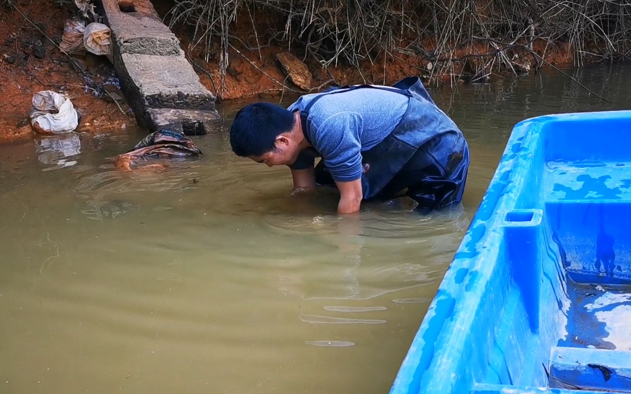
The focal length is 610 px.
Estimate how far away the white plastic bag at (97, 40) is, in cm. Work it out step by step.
Endpoints: (97, 22), (97, 55)
True span ≈ 32.6 cm
Apparent span = 55 − 22 = 33 px
Depth = focal length × true span ÷ apparent span = 610 × 32.6 ÷ 33 = 602.6 cm
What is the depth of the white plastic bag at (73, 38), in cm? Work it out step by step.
Endpoints: (72, 18), (72, 53)
True span ≈ 35.8 cm
Apparent span = 53 − 18 = 35 px
Depth = focal length × true span ÷ apparent span = 610 × 35.8 ÷ 35 = 623.9 cm
